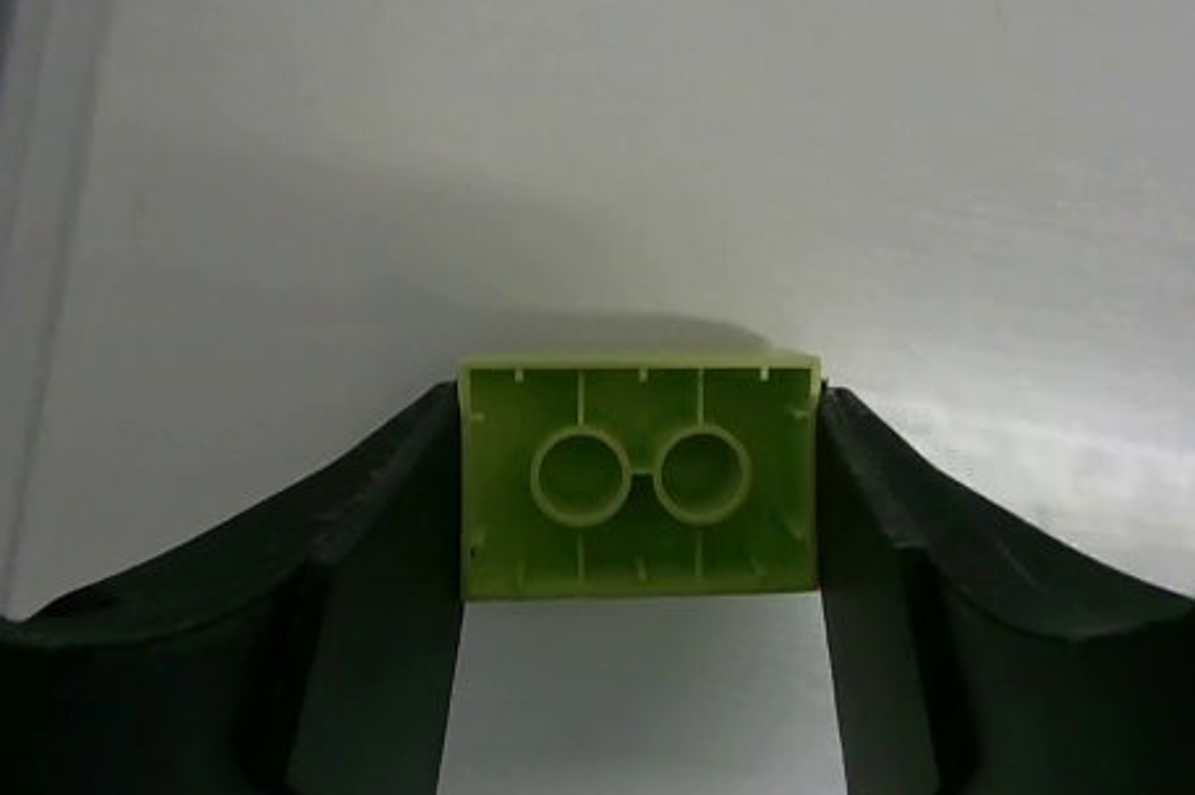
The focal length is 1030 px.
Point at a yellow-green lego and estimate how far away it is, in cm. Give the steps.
Position in the image: (623, 477)
Edges: (639, 355), (641, 593)
Size in the image = sqrt((641 - 639)^2 + (593 - 355)^2) = 238 px
Actual size: about 3.1 cm
Depth = focal length * actual size / size in the image = 1030 * 3.1 / 238 = 13.4 cm
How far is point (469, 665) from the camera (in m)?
0.151
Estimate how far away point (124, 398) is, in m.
0.145
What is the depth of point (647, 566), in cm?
13.5
